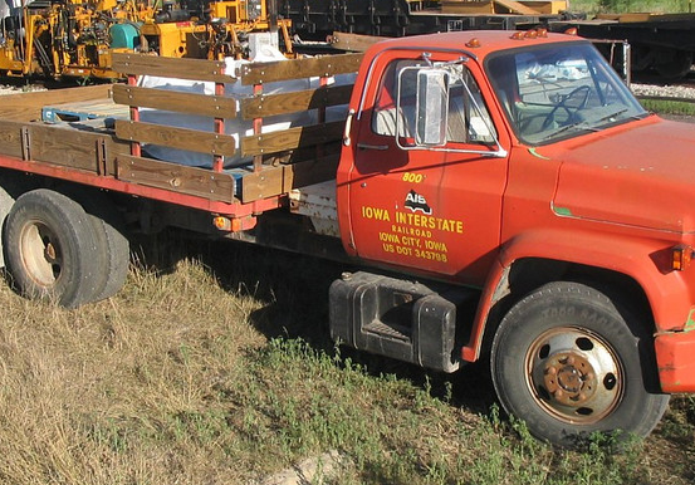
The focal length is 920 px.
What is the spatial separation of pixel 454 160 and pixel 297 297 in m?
2.56

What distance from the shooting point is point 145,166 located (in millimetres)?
6178

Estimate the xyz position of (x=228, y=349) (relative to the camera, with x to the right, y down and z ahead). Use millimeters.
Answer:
(-796, 716, 6256)

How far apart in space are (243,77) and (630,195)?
2430 millimetres

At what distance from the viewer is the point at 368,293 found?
5382mm

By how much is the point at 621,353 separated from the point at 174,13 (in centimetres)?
1444

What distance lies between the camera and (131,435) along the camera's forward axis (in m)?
5.06

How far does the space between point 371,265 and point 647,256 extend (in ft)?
6.17

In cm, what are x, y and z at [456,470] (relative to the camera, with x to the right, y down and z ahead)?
(54, 111, 455)

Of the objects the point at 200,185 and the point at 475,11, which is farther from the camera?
the point at 475,11

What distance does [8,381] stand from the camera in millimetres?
5578

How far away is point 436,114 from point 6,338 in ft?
11.5

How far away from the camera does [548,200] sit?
4.60 meters

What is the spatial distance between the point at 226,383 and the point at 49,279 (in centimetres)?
231

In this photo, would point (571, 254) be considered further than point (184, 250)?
No

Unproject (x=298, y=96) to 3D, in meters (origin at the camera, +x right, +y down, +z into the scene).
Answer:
(-0.31, -0.93, 5.87)

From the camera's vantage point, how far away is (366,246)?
215 inches

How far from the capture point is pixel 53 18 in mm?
19789

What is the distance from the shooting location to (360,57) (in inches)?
252

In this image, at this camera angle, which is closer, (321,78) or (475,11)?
(321,78)

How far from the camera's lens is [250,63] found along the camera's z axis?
18.6 ft

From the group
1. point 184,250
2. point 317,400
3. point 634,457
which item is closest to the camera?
point 634,457

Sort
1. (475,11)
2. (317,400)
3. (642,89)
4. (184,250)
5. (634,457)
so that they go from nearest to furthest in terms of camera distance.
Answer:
(634,457), (317,400), (184,250), (642,89), (475,11)
